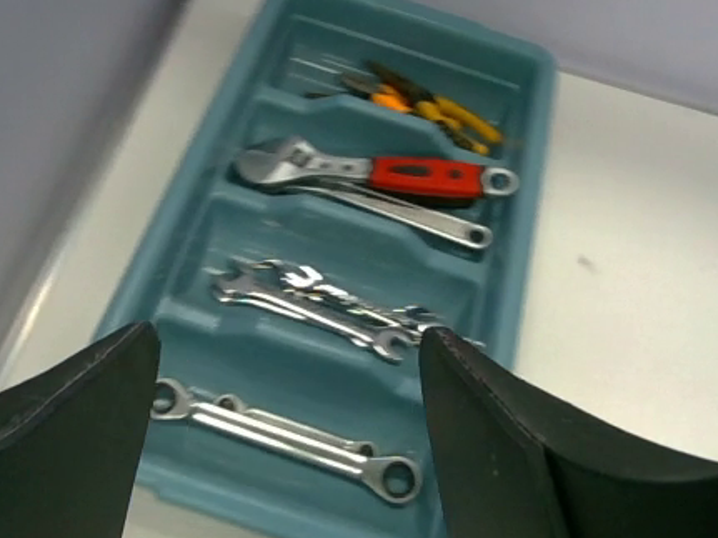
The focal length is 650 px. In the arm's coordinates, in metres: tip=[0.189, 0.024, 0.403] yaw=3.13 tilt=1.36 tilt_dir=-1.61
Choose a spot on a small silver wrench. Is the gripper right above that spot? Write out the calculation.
Small silver wrench: pixel (232, 287)
Where the gripper would land: (240, 506)
Error right in the image: about -0.015 m
Error up in the image: about 0.190 m
Image right, in the arm's axes = (cos(yaw), sin(yaw)) = (cos(3.13), sin(3.13)) = (-1.000, 0.012)
Image up, in the arm's axes = (-sin(yaw), cos(yaw)) = (-0.012, -1.000)
Move = error right * image right + error up * image up = -0.015 * (-1.000, 0.012) + 0.190 * (-0.012, -1.000) = (0.013, -0.190) m
New position = tip + move = (0.189, 0.024) + (0.013, -0.190) = (0.202, -0.166) m
Distance to move = sqrt(0.013^2 + (-0.190)^2) = 0.190 m
Lined up (within 0.02 m)? 0.190 >= 0.02, so no
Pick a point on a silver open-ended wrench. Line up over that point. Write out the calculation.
Silver open-ended wrench: pixel (392, 477)
Where the gripper would land: (240, 506)
Error right in the image: about 0.121 m
Error up in the image: about 0.033 m
Image right, in the arm's axes = (cos(yaw), sin(yaw)) = (cos(3.13), sin(3.13)) = (-1.000, 0.012)
Image up, in the arm's axes = (-sin(yaw), cos(yaw)) = (-0.012, -1.000)
Move = error right * image right + error up * image up = 0.121 * (-1.000, 0.012) + 0.033 * (-0.012, -1.000) = (-0.121, -0.032) m
New position = tip + move = (0.189, 0.024) + (-0.121, -0.032) = (0.068, -0.008) m
Distance to move = sqrt((-0.121)^2 + (-0.032)^2) = 0.125 m
Lined up before moving (within 0.02 m)? 0.125 >= 0.02, so no
